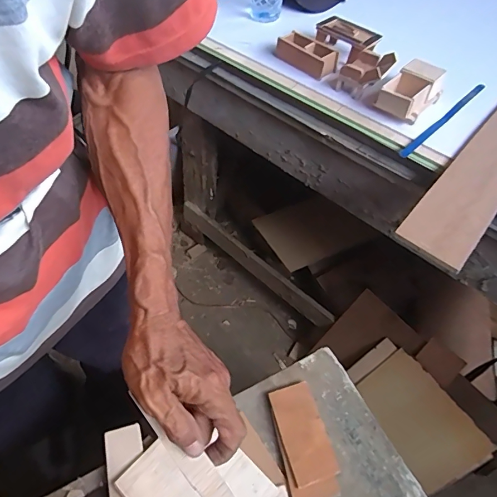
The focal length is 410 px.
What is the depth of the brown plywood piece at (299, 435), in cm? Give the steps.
Endpoints: (284, 386), (319, 481)
Physical size ≈ 12.9 cm
Size in pixels = √((319 − 284)² + (481 − 386)²) = 101 px
Depth = focal length × physical size ÷ size in pixels = 410 × 12.9 ÷ 101 = 52.4 cm
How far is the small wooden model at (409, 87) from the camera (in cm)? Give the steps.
Endpoints: (387, 114), (436, 66)
Physical size ≈ 11.7 cm
Size in pixels = √((436 − 387)² + (114 − 66)²) = 69 px
Depth = focal length × physical size ÷ size in pixels = 410 × 11.7 ÷ 69 = 69.5 cm
